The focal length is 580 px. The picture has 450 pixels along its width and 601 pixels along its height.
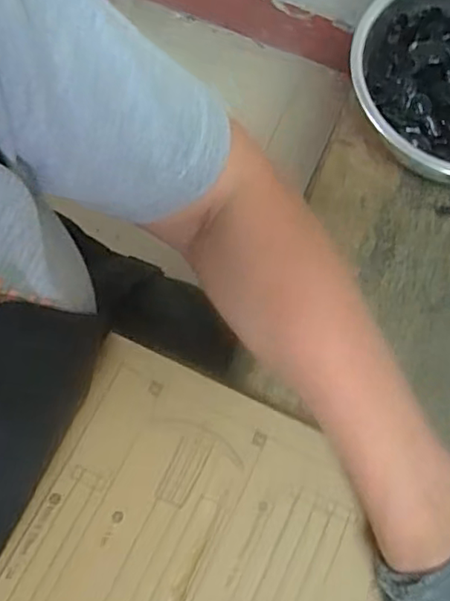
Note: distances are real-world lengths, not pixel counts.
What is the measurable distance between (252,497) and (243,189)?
17.5cm

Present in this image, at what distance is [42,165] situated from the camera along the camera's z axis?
0.819 ft

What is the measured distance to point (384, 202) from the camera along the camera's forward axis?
0.406 metres

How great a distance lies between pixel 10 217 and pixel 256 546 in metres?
0.220

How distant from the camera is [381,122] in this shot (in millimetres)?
357

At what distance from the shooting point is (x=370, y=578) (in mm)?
332

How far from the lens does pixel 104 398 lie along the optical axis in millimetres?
361

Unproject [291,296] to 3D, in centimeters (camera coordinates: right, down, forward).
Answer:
(3.4, -0.4, 28.4)

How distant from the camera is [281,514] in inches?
13.54

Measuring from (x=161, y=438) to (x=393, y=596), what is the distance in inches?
5.85

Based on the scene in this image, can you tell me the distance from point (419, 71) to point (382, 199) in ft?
0.328

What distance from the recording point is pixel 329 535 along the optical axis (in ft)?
1.112

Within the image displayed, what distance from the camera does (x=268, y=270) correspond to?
11.25 inches

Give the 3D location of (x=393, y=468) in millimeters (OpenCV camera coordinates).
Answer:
(85, 80, 286)

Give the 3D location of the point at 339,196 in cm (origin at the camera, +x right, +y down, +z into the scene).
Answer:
(8.5, -7.7, 40.9)

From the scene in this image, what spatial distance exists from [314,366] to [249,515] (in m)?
0.104

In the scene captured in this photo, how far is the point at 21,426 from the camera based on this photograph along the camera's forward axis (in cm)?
26.1
